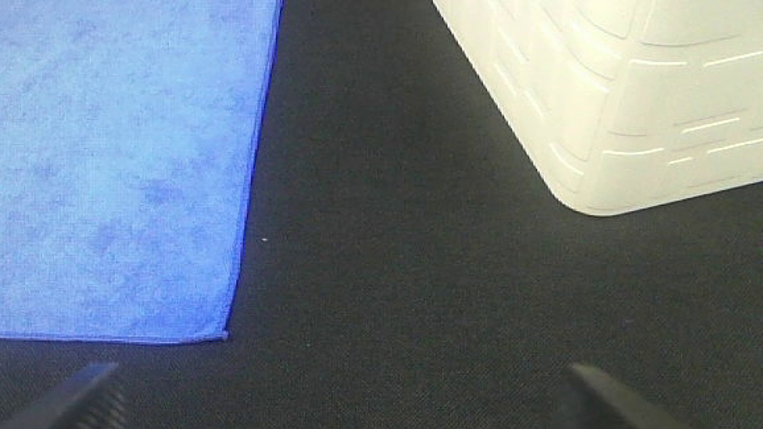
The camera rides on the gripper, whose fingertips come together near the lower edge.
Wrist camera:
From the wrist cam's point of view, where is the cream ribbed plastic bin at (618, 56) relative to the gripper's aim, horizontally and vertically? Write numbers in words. One hundred thirty-five millimetres to the right / forty-two millimetres up.
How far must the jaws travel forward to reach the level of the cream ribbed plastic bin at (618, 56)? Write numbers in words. Two hundred eighteen millimetres.
